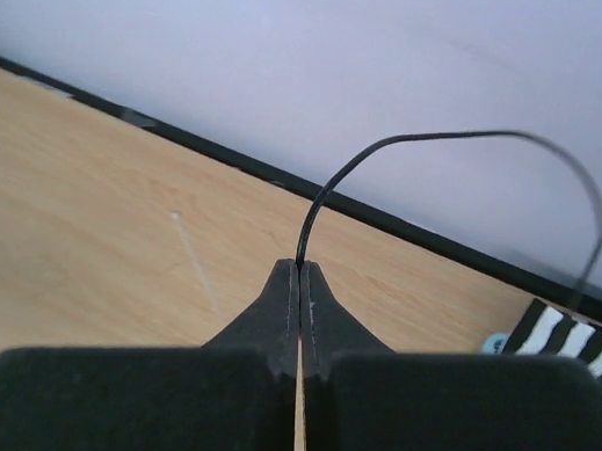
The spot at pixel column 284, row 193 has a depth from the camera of 0.647 meters.
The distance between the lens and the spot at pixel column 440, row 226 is 0.618 meters.
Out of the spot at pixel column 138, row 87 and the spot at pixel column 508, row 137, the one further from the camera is the spot at pixel column 138, row 87.
